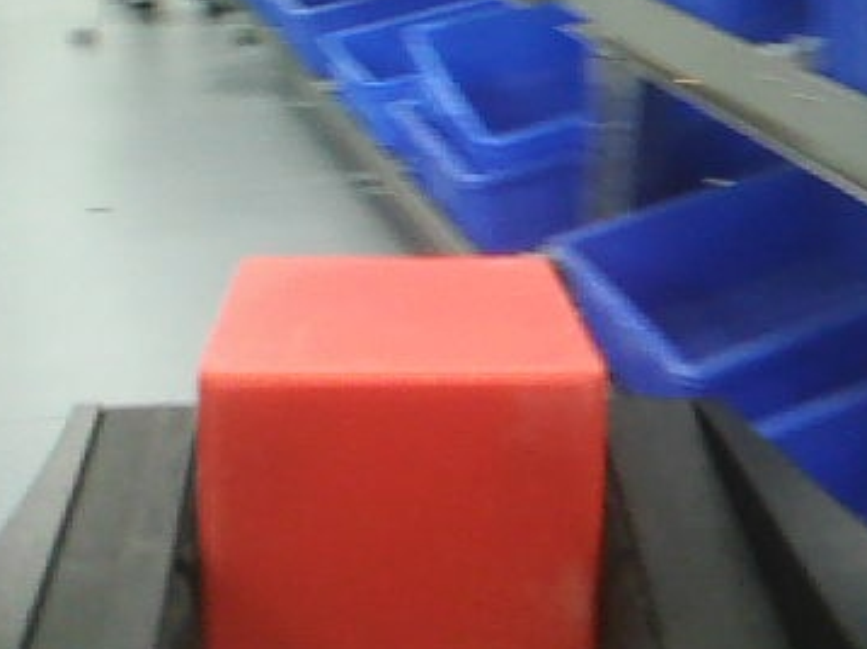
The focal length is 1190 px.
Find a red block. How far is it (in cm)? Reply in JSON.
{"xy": [403, 441], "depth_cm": 9.6}
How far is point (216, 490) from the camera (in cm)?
9.7
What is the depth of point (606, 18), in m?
1.435
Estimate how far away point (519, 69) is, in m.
2.122
